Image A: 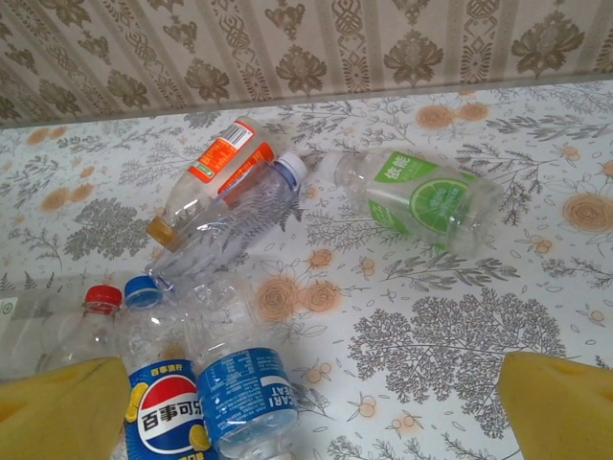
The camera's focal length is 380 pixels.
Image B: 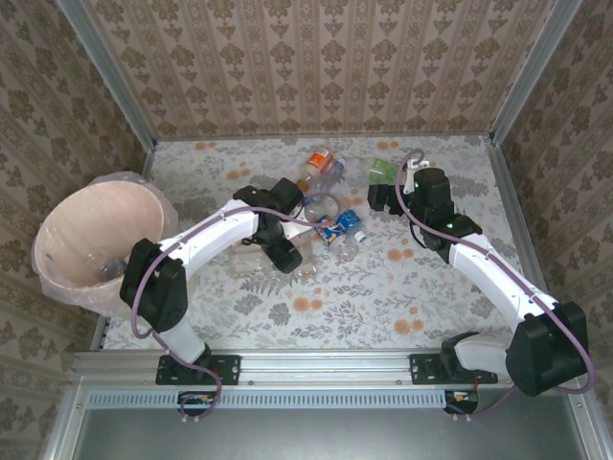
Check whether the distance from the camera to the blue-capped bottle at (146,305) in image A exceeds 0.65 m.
no
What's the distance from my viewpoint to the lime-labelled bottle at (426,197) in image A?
About 0.296 m from the camera.
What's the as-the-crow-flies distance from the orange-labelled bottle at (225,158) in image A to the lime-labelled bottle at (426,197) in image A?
0.199 m or so.
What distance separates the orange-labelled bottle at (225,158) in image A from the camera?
Approximately 0.376 m.
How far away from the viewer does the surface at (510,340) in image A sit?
I'd say 0.277 m.
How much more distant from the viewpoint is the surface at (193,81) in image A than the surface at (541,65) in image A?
0.110 m behind.
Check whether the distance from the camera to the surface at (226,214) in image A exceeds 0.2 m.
yes
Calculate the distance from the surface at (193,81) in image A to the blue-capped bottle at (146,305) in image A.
Straight line: 0.348 m.
